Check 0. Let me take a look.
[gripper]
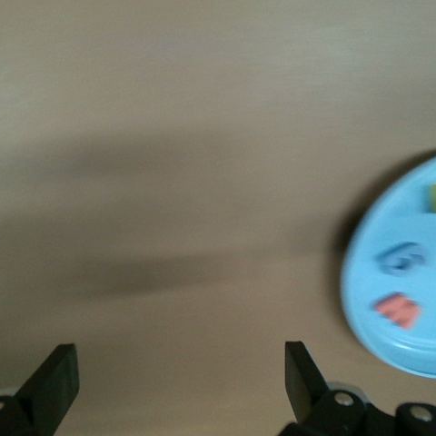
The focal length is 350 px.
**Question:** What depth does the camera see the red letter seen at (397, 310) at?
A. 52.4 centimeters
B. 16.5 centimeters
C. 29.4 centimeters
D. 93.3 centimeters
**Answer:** C

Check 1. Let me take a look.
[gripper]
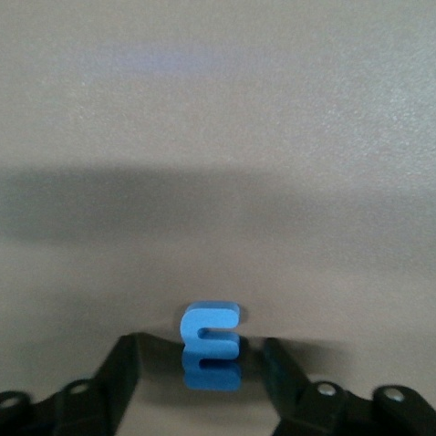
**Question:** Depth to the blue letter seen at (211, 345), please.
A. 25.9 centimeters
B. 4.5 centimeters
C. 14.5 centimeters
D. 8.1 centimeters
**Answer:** C

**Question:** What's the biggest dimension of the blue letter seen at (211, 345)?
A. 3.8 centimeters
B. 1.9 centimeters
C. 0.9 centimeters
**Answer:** A

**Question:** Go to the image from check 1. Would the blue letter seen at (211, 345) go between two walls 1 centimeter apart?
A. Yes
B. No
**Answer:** B

